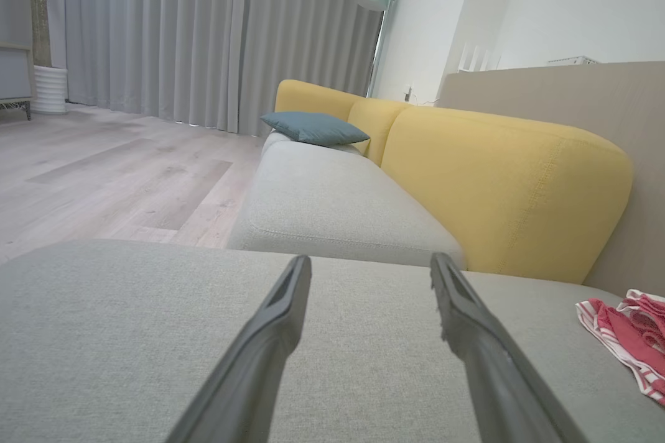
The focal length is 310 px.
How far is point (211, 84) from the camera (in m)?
3.192
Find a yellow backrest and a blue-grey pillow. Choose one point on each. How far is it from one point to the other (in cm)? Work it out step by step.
Yellow backrest: pixel (519, 181), depth ≈ 69.4 cm
Blue-grey pillow: pixel (317, 129), depth ≈ 165.5 cm
Difference in the image plane ≈ 77.4 cm
Depth difference = 165.5 − 69.4 = 96.1 cm
Distance = √(difference in the image plane² + depth difference²) = √(77.4² + 96.1²) = 123.4 cm
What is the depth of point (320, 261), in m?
0.475
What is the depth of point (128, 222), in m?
1.146
